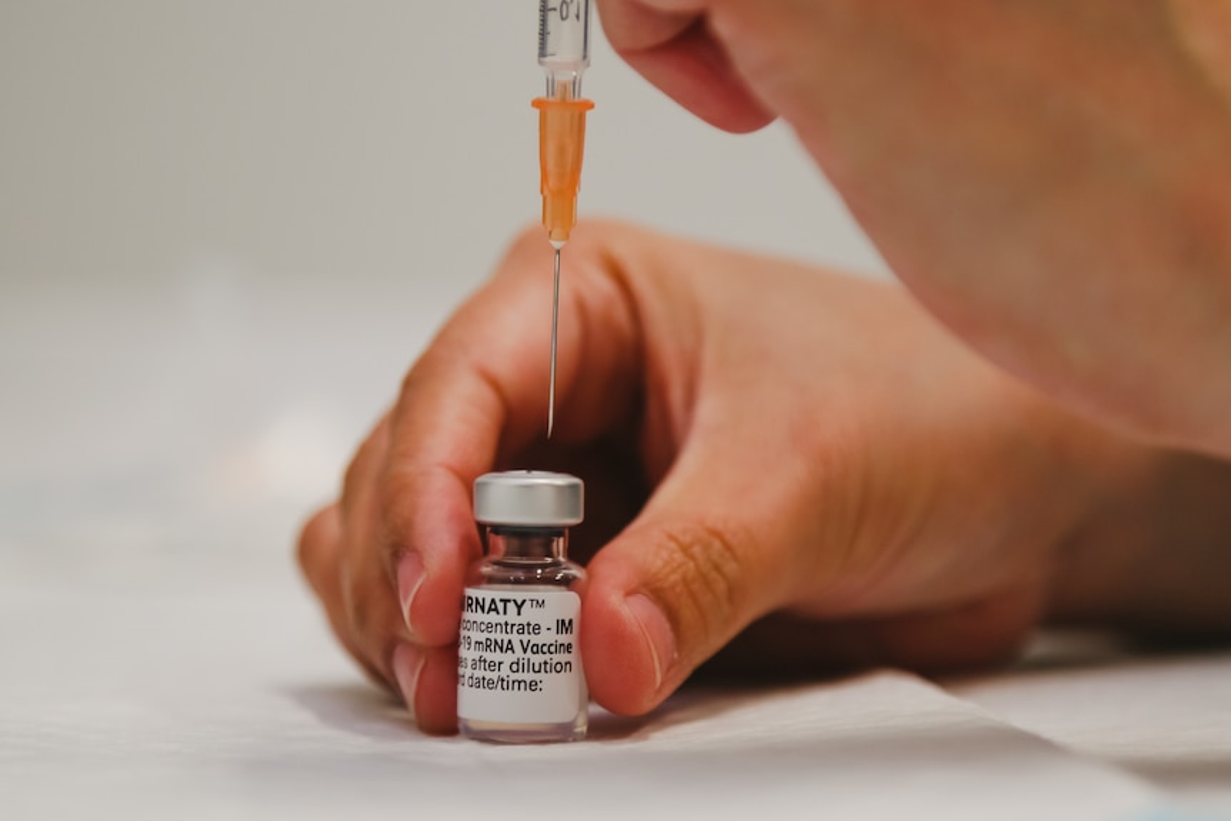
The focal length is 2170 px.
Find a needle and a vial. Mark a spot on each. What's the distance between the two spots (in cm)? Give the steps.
Needle: pixel (553, 344), depth ≈ 29.0 cm
Vial: pixel (523, 613), depth ≈ 26.3 cm
Gap across the image ≈ 3.3 cm
Depth gap = 29.0 - 26.3 = 2.7 cm
Distance = sqrt(gap across the image^2 + depth gap^2) = sqrt(3.3^2 + 2.7^2) = 4.3 cm
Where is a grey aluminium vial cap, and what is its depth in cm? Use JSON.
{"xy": [529, 499], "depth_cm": 26.5}
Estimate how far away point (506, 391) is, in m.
0.30
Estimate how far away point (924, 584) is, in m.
0.33
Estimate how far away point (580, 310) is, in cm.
31.7
